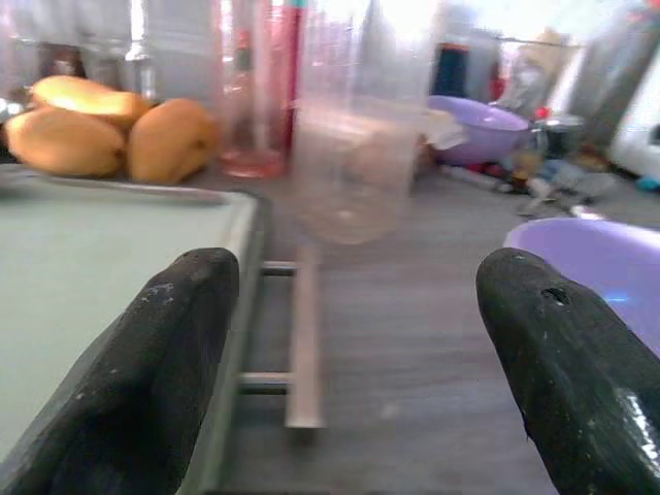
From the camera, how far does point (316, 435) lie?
0.160m

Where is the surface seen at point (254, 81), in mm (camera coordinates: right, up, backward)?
(-72, 145, -365)

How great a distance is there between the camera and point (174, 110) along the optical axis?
1.206 feet

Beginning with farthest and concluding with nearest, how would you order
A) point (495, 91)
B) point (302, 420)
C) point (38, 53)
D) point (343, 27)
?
point (495, 91) → point (38, 53) → point (343, 27) → point (302, 420)

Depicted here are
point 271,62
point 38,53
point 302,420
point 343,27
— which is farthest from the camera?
point 38,53

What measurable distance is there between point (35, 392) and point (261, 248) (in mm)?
136

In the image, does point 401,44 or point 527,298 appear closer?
point 527,298

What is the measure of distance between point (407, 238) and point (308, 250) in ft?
0.302

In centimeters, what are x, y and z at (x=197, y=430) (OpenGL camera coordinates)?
(-2.5, -3.3, -7.6)

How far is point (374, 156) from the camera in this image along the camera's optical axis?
280mm

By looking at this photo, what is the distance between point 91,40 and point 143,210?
0.308 metres

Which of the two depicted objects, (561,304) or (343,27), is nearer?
(561,304)

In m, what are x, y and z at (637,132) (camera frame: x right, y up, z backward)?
(0.395, 0.151, -0.548)

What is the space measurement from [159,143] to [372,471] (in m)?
0.291

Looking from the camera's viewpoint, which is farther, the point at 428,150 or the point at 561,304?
the point at 428,150

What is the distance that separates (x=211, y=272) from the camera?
83mm

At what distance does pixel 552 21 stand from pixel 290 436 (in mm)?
701

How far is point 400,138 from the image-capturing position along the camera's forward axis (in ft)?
0.926

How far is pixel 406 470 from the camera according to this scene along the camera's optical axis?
0.153 metres

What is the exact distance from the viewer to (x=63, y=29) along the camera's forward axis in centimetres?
51.2

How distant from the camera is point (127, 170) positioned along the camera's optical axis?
1.079 ft

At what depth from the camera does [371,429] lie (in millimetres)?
166

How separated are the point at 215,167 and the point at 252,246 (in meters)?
0.186
